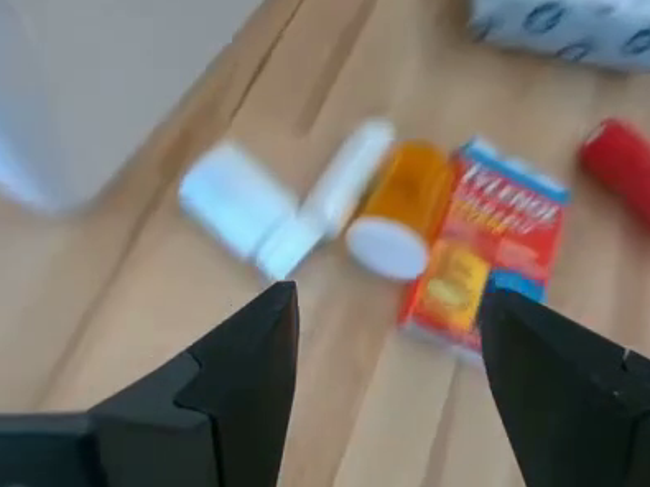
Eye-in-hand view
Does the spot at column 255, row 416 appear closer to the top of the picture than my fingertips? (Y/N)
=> N.
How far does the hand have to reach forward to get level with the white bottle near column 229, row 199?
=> About 170 mm.
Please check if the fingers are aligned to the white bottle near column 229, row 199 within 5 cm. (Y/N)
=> N.
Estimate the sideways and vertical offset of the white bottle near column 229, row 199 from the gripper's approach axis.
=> 70 mm left, 34 mm down.
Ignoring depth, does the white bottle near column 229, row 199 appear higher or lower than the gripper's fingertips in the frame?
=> Higher.
